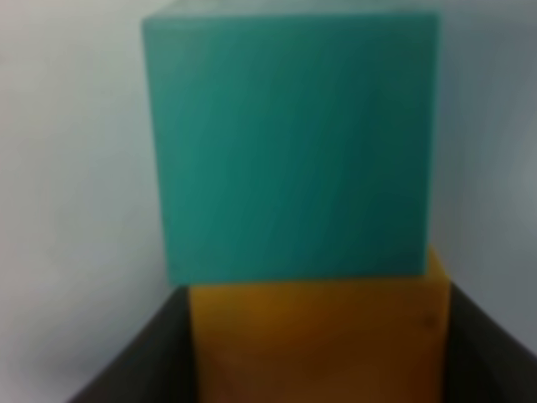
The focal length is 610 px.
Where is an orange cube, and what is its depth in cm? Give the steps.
Position in the image: (317, 344)
Edge pixels: (191, 326), (447, 326)
Apparent span = 447 − 191 = 256 px
True span ≈ 4.3 cm
Depth = focal length × true span / apparent span = 610 × 4.3 / 256 = 10.2 cm
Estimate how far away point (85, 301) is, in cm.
13.7
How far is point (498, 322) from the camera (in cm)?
11.4
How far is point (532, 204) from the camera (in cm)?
13.4
